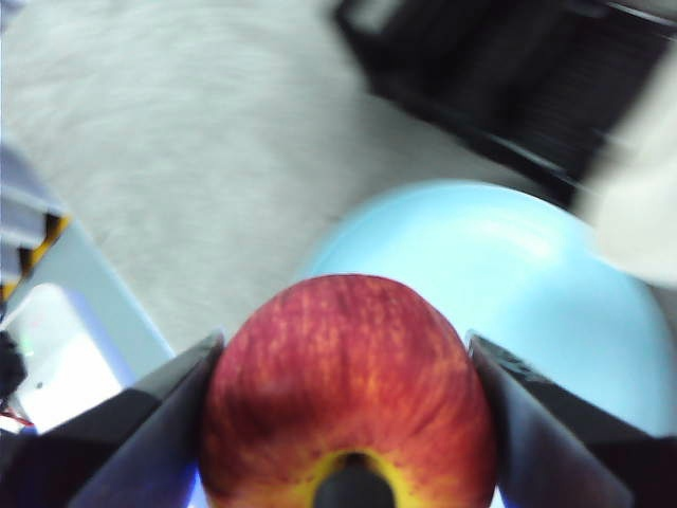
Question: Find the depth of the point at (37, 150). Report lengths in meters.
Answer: 0.459 m

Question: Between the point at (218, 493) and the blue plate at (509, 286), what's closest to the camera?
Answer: the point at (218, 493)

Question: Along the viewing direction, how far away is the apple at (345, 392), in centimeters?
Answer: 8.9 cm

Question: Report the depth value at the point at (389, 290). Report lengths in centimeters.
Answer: 10.8 cm

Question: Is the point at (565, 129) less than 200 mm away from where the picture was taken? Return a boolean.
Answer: false

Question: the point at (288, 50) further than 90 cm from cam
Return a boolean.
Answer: false

